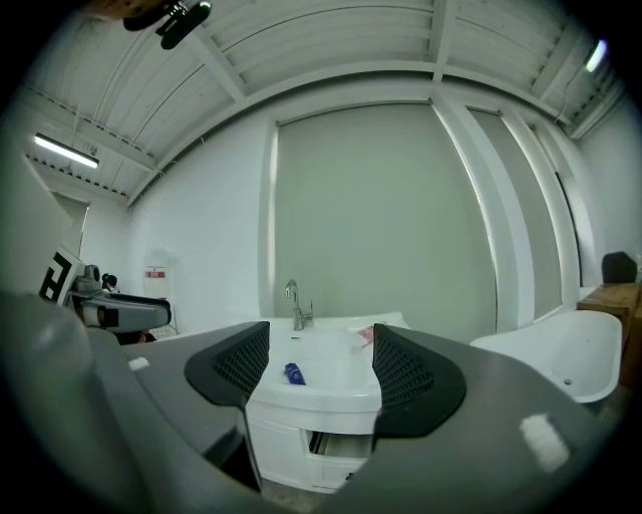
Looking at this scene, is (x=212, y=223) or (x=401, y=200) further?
(x=212, y=223)

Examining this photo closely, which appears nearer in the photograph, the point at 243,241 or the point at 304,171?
the point at 243,241

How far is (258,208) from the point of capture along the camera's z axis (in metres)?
0.920

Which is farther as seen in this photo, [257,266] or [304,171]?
[304,171]

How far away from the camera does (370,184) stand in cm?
93.5

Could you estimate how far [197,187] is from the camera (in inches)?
45.96

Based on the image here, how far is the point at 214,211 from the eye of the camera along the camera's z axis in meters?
1.031

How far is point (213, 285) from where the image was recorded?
0.928 m

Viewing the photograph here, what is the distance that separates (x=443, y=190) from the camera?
2.664ft

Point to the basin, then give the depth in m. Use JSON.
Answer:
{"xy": [292, 373], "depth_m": 0.467}

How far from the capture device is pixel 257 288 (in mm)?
837

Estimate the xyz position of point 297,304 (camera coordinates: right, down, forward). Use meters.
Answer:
(-0.119, 0.256, 0.715)

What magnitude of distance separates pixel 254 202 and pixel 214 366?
41.45 inches

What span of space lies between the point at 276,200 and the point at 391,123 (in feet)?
3.757

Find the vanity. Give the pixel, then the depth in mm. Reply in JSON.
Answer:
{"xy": [310, 361], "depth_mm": 580}

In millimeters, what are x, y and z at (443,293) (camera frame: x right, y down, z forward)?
(715, 243, 733)

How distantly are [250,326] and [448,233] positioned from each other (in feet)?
3.579

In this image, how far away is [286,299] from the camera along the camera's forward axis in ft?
3.097

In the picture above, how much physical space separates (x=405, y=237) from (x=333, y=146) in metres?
0.875
